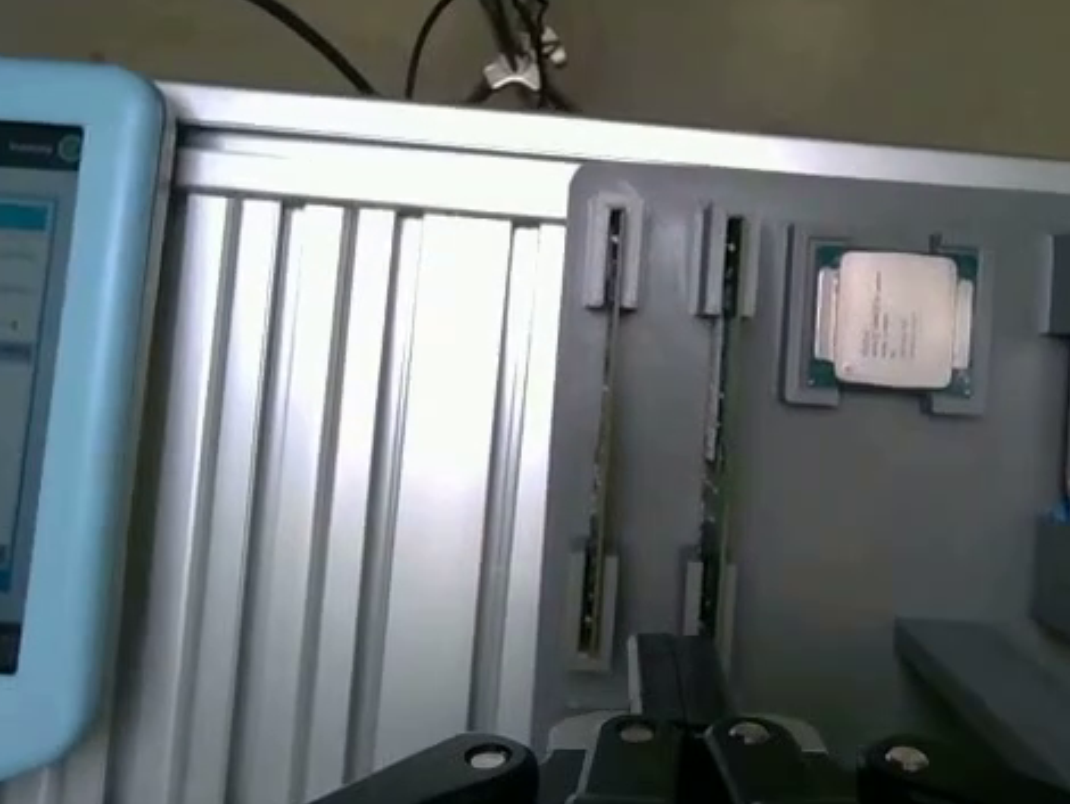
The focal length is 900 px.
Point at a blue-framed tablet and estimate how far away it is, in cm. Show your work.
Pixel: (21, 171)
Edge pixels: (22, 62), (22, 770)
Apparent size = 770 - 62 = 708 px
Real size ≈ 20.9 cm
Distance = focal length × real size / apparent size = 900 × 20.9 / 708 = 26.6 cm
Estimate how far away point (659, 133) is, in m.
0.303
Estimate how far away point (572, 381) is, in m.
0.292
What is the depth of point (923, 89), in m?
1.159
